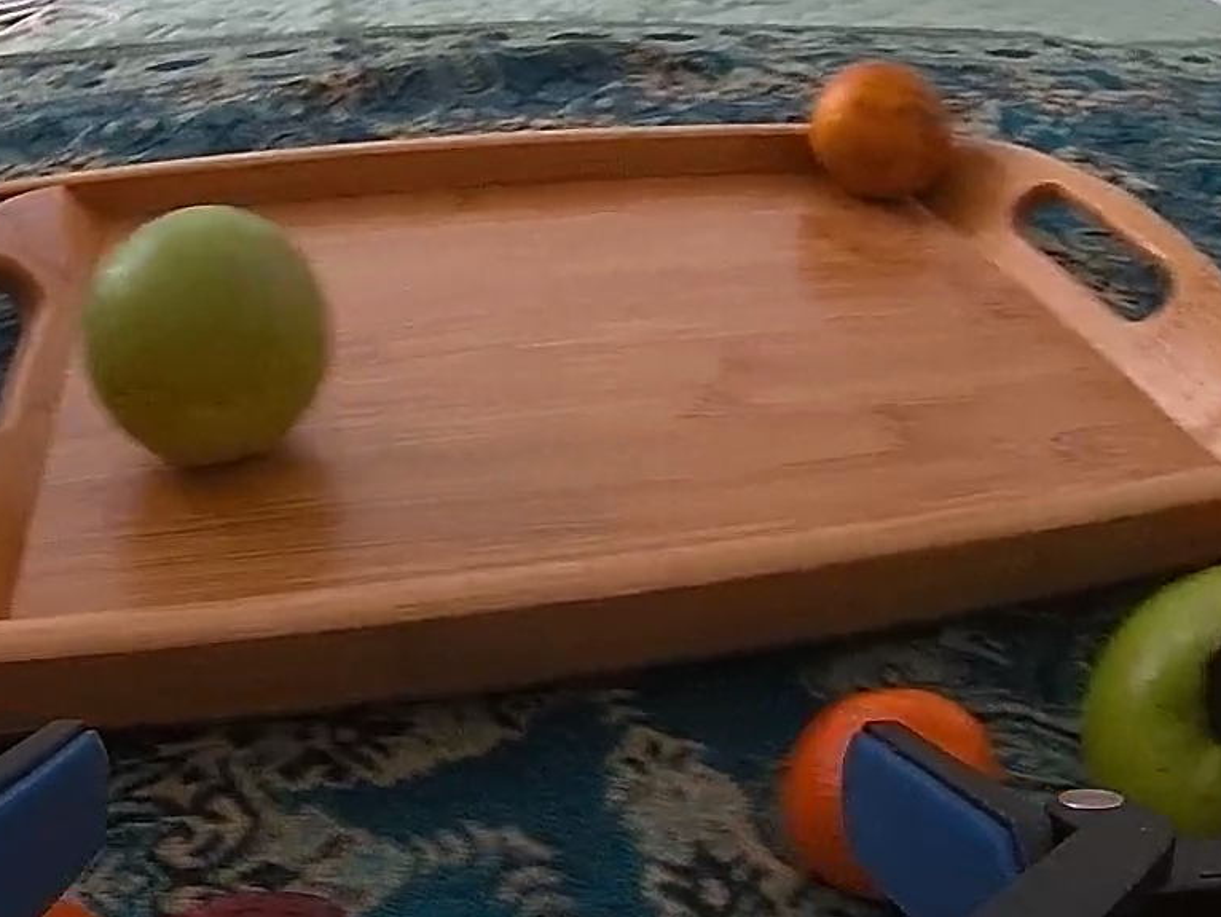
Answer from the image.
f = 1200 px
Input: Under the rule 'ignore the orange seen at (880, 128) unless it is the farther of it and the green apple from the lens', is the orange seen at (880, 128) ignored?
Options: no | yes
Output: no
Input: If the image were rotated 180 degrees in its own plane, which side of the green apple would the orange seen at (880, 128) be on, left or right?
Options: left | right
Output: left
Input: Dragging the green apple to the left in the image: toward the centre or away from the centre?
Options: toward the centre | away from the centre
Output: away from the centre
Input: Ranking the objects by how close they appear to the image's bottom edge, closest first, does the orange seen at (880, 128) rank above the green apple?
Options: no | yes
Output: no
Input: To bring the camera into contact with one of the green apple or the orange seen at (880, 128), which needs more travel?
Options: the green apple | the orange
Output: the orange
